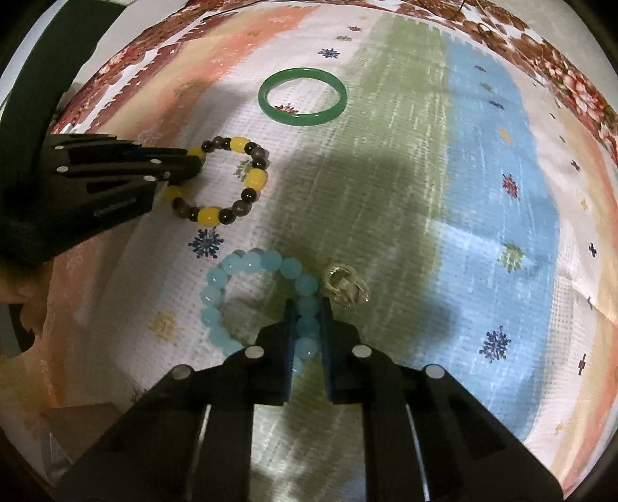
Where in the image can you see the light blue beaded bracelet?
[231, 268]

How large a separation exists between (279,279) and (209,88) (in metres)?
0.21

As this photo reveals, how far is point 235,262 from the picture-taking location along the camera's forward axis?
12.7 centimetres

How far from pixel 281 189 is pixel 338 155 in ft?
0.15

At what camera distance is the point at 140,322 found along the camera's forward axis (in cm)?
11.7

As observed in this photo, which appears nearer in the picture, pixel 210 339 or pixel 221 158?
pixel 210 339

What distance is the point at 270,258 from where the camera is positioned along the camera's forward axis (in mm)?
125

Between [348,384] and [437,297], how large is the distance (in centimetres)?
7.6

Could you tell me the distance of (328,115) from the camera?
158 mm

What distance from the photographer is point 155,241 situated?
0.441 feet

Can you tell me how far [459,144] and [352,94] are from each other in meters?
0.10

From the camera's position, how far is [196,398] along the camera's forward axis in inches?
2.31

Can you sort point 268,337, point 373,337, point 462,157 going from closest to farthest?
point 268,337 < point 373,337 < point 462,157

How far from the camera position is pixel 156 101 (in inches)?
7.55

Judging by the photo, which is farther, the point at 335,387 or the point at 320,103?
the point at 320,103

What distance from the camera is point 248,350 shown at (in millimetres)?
78

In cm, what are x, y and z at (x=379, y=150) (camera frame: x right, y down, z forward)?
(4.8, -6.8, 14.6)

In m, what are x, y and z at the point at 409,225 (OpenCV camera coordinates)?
(0.058, -0.014, 0.128)
